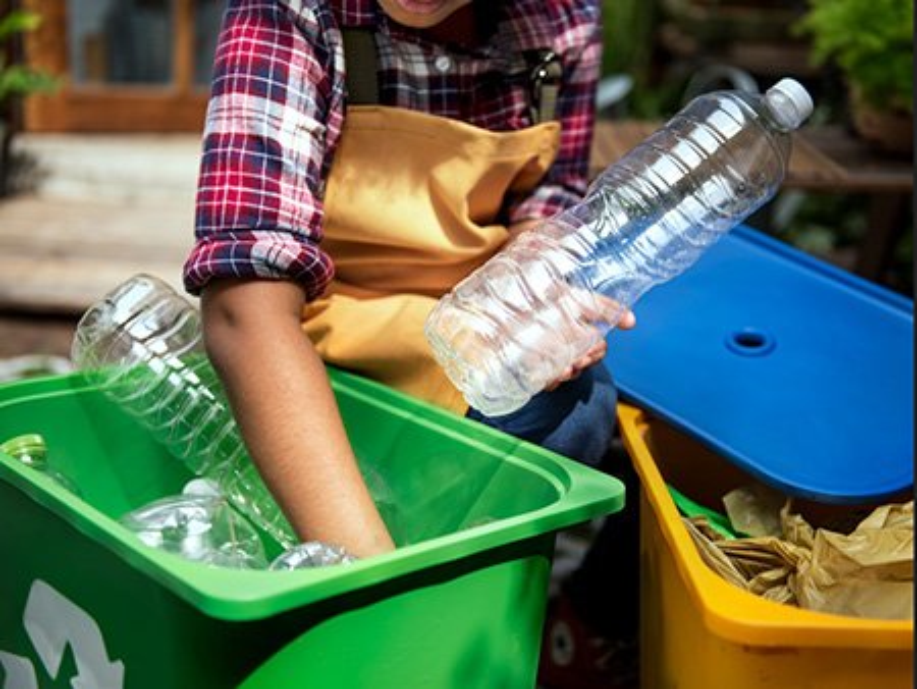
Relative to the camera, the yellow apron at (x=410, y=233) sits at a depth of 160.4 cm.
